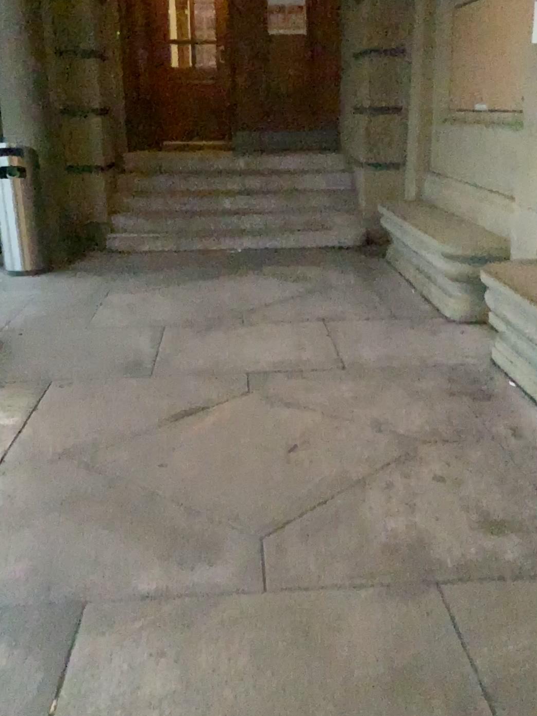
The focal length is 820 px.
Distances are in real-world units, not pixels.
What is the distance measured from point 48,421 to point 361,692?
206 centimetres

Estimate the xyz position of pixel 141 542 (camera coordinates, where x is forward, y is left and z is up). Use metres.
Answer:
(2.58, 0.40, -0.57)

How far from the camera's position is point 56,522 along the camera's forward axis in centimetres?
271

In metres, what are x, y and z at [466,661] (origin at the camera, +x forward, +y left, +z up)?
(1.99, -0.48, -0.73)

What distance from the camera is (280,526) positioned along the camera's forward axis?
265 cm

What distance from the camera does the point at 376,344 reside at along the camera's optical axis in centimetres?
444

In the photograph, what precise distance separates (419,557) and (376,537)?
0.16 m

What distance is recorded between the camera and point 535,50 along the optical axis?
431 cm

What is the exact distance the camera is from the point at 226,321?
4.89m

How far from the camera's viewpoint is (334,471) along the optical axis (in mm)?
3016

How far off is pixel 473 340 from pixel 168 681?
9.88ft

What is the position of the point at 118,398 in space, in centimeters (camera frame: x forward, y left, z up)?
(377, 69, -19)

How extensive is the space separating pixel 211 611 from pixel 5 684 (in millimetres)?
538

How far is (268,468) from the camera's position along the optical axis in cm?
307

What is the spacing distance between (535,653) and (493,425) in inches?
56.6

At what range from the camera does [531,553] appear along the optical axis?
8.03 ft

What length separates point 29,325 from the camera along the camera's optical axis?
4.88 metres
